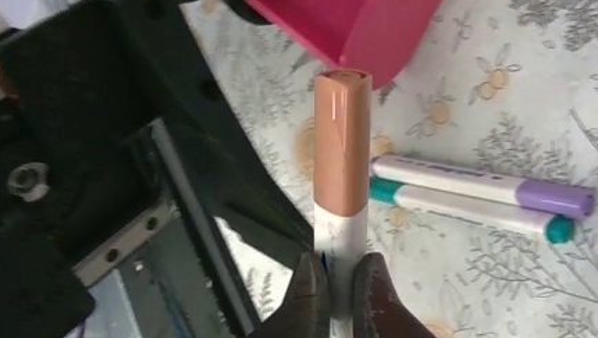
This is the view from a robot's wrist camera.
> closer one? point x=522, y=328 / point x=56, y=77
Pretty sure it's point x=56, y=77.
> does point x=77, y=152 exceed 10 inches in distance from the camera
No.
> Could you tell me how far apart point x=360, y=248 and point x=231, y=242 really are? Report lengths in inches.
About 12.6 inches.
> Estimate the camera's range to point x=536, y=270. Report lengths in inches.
I'd say 10.3 inches.
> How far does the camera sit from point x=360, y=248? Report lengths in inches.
5.3 inches or so.
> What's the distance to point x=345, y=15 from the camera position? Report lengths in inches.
Maybe 13.7 inches.
